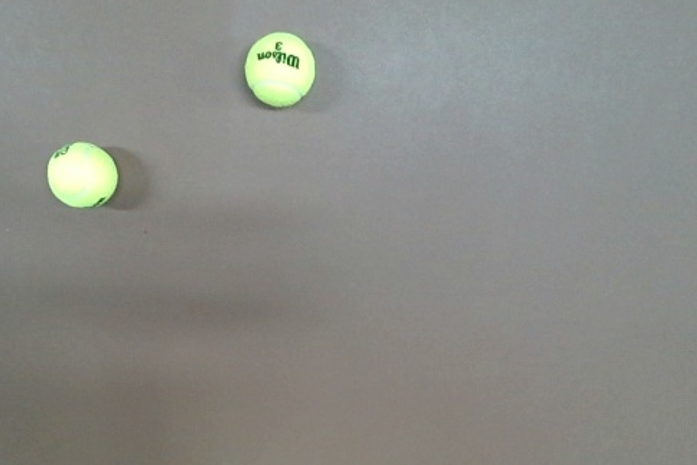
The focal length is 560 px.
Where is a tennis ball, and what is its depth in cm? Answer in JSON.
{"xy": [279, 61], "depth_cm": 52.0}
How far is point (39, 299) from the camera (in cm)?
65.7
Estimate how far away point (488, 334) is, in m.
0.65
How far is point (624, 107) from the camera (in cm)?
57.6
